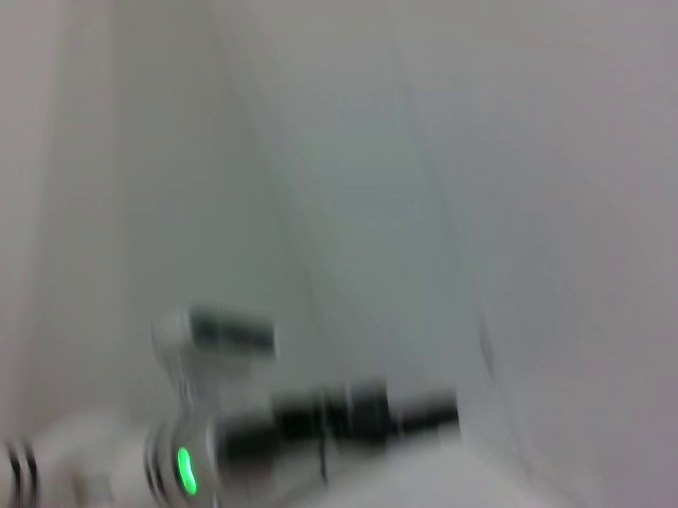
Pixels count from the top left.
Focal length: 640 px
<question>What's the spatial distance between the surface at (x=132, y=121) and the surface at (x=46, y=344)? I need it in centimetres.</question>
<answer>Straight line: 30.8cm.</answer>
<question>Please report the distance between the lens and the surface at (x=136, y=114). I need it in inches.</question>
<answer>Somewhere near 31.5in.</answer>
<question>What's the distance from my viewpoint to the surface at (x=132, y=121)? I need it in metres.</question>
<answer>It's 0.802m away.</answer>
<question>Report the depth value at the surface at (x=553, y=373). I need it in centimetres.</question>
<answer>58.6cm from the camera.</answer>
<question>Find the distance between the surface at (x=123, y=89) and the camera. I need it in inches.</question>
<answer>Roughly 31.2in from the viewpoint.</answer>
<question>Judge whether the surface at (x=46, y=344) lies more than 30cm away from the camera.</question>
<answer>yes</answer>
